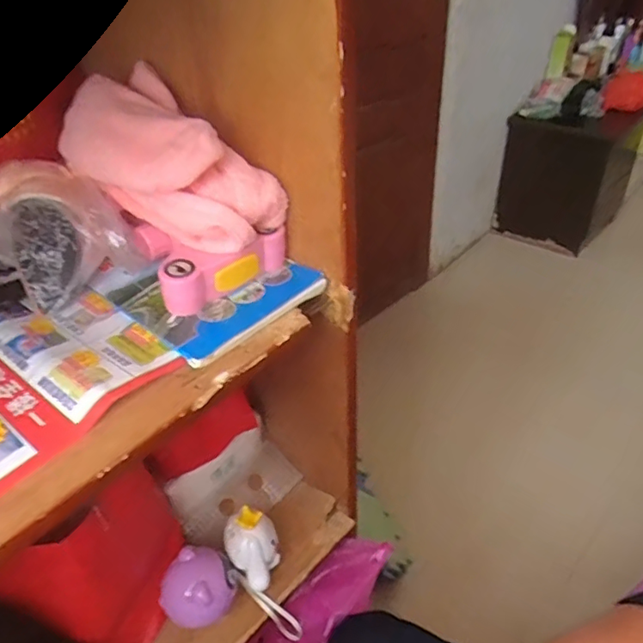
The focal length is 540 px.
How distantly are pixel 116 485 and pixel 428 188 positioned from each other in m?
1.534

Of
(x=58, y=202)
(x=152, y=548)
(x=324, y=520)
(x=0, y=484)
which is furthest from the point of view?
(x=324, y=520)

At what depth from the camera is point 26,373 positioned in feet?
1.275

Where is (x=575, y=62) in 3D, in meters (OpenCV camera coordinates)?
(1.014, -1.035, 2.175)

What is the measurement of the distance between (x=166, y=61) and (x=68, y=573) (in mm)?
423

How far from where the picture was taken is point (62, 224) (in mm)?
418

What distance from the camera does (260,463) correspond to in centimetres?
66.7

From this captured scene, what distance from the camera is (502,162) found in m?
2.273

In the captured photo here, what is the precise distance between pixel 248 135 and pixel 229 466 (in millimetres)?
379

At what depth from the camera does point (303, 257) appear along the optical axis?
0.474m

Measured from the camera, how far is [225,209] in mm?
405

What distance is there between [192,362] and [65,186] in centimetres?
18.1

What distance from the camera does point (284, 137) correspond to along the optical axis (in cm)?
41.7

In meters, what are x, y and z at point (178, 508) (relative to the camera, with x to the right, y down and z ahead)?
(-0.155, 0.202, 0.590)

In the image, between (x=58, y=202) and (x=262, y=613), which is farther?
(x=262, y=613)

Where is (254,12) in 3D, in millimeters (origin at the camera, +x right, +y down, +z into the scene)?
(-47, -218, 385)

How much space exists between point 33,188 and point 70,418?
0.193m

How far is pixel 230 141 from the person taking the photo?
46.1 centimetres

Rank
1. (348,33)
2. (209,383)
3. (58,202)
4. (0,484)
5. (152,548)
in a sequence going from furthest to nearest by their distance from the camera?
(348,33) > (152,548) > (58,202) > (209,383) > (0,484)

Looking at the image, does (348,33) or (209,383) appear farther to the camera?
(348,33)

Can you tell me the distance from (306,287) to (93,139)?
0.646 feet

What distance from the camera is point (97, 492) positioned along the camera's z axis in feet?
1.326
